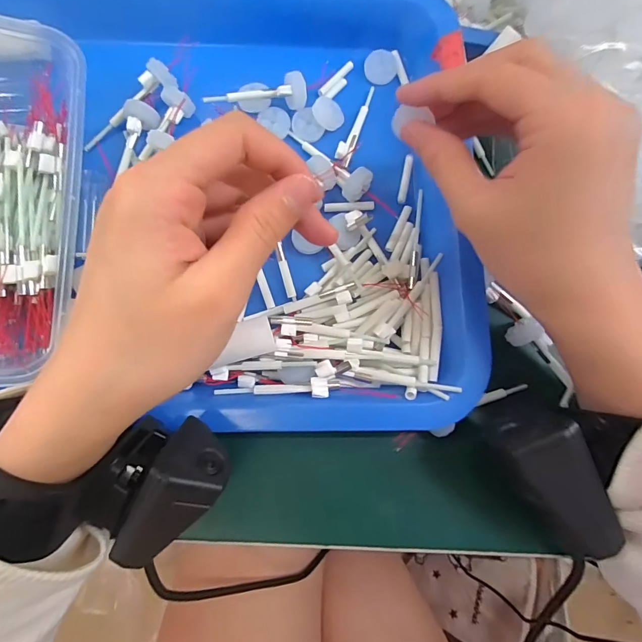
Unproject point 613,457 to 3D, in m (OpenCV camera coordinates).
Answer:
(0.121, 0.056, 0.176)

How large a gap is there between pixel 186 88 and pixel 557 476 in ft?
0.927

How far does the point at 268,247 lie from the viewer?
0.139 metres

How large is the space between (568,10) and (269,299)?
23.9cm

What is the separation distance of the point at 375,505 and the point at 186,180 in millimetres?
187

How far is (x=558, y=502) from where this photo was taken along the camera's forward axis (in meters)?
0.179

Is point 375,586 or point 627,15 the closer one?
point 627,15

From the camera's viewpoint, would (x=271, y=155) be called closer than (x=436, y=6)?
Yes

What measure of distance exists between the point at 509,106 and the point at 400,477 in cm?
18.3

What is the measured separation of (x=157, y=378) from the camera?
0.410 ft

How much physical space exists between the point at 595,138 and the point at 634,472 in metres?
0.132

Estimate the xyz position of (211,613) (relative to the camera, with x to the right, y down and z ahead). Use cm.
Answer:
(-9.5, 24.9, 34.6)

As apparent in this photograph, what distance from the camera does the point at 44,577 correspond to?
0.133m

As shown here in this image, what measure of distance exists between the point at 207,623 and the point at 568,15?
506 millimetres

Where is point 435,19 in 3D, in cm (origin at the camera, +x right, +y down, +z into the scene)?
(6.8, -18.2, 22.9)

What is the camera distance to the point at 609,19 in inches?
8.33

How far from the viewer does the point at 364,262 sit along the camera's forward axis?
233 mm

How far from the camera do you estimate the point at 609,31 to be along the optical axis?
0.693ft

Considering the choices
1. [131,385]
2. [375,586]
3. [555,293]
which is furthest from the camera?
[375,586]

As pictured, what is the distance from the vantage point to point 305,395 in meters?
0.208

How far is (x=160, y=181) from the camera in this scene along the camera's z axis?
116mm

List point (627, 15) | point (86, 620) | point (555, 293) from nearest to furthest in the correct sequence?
point (555, 293)
point (627, 15)
point (86, 620)
